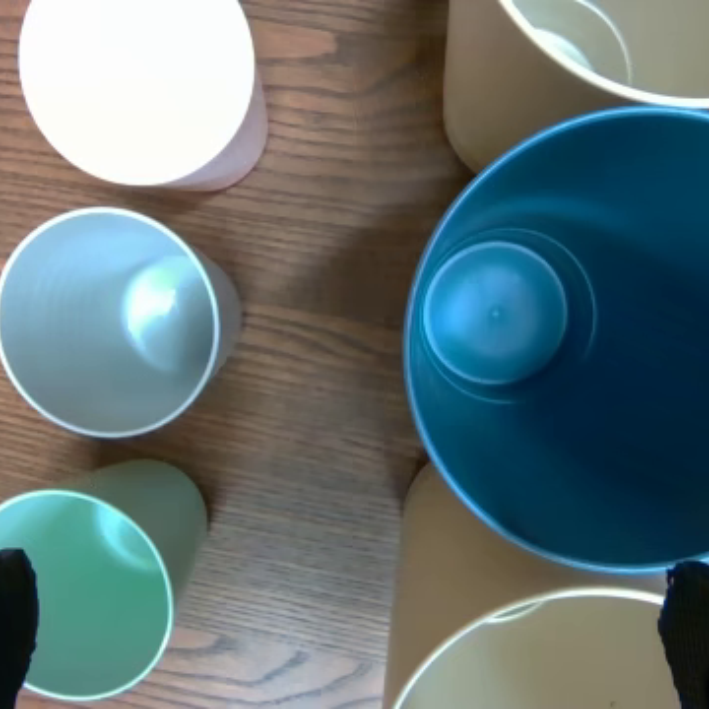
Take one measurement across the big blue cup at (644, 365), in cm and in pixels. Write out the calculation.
Physical size ~ 8.8 cm
Opposite edges: (644, 109), (644, 570)
Size in the image = 570 - 109 = 461 px
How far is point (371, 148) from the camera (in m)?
0.283
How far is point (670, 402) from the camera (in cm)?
18.3
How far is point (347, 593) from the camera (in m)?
0.303
